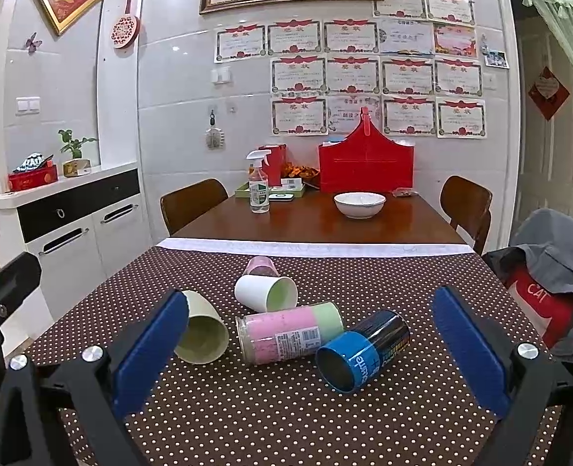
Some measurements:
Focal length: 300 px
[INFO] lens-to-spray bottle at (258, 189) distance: 1.05 meters.
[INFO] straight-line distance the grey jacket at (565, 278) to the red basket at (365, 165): 0.93 meters.
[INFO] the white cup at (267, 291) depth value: 0.45 meters.
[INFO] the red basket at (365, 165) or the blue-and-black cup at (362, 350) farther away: The red basket.
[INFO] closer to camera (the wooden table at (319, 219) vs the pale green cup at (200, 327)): The pale green cup.
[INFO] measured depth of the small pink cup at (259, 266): 0.54 meters.
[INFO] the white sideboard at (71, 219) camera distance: 1.17 meters.
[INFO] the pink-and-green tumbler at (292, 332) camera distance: 0.37 meters.
